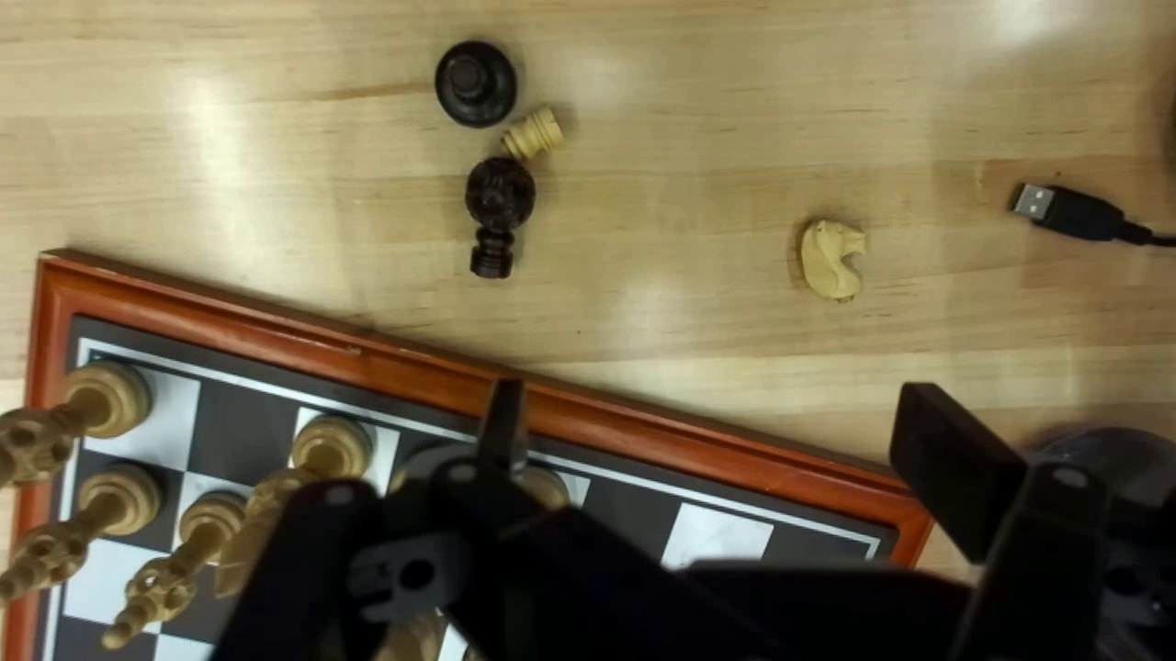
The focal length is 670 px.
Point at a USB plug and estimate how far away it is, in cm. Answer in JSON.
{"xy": [1070, 211], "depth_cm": 26.5}
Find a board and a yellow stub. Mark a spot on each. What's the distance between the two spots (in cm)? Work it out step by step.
Board: pixel (184, 318), depth ~ 26.0 cm
Yellow stub: pixel (533, 135), depth ~ 24.9 cm
Offset in the image plane ~ 15.1 cm
Depth offset = 26.0 - 24.9 = 1.1 cm
Distance = sqrt(offset in the image plane**2 + depth offset**2) = sqrt(15.1**2 + 1.1**2) = 15.1 cm
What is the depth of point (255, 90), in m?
0.254
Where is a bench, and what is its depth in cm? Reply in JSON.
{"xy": [697, 109], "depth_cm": 26.0}
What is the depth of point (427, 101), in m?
0.257
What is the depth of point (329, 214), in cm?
26.6
